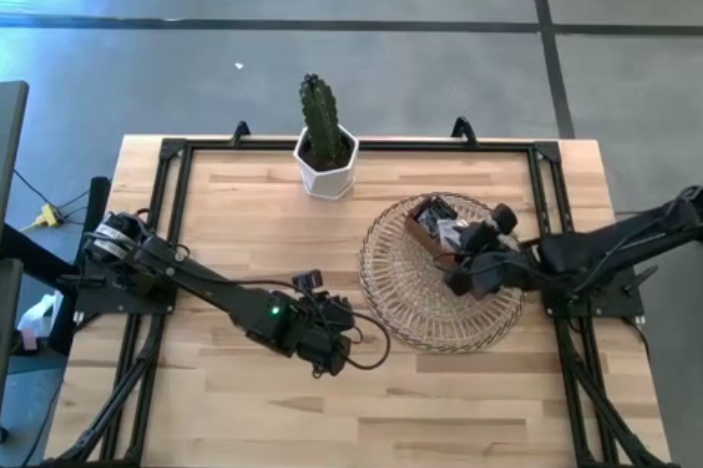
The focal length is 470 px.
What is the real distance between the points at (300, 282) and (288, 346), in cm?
16.8
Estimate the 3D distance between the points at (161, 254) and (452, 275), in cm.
50.1
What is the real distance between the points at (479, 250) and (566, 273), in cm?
14.6
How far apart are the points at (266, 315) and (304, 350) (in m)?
0.086
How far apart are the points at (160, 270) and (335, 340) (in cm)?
26.9
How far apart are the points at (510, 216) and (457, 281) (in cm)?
15.9
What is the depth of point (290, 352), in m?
0.699
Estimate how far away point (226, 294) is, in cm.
67.0
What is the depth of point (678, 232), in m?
0.695
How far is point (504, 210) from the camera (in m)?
0.881
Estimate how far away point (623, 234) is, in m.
0.727
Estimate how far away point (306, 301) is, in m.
0.847
